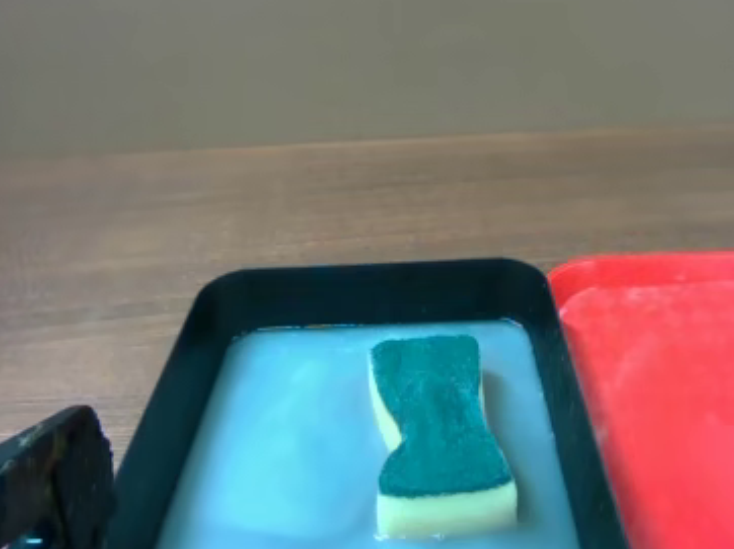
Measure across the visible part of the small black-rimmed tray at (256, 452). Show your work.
Real span ≈ 18.9 cm
Edge pixels: (144, 415), (586, 415)
Span in the image = 586 - 144 = 442 px
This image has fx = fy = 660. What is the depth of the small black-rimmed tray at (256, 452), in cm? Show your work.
Depth = focal length * real span / span in the image = 660 * 18.9 / 442 = 28.2 cm
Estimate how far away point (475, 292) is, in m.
0.372
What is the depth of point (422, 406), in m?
0.288
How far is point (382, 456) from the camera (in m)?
0.299
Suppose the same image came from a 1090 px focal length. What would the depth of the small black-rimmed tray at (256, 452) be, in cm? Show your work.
Depth = focal length * real span / span in the image = 1090 * 18.9 / 442 = 46.6 cm
